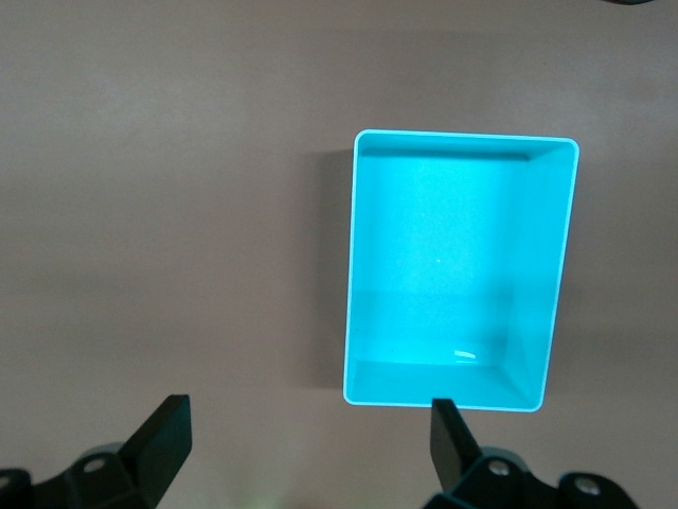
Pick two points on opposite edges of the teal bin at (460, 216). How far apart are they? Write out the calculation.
True size: about 25.3 cm
Edges: (350, 266), (560, 275)
Size in pixels = sqrt((560 - 350)^2 + (275 - 266)^2) = 210 px
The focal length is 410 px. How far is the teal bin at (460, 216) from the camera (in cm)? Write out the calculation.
Distance = focal length * true size / size in pixels = 410 * 25.3 / 210 = 49.4 cm
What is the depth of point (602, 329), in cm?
56.1
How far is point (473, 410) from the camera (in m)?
0.587
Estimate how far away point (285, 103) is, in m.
0.521
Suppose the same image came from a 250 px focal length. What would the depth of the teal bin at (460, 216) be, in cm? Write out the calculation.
Distance = focal length * true size / size in pixels = 250 * 25.3 / 210 = 30.1 cm
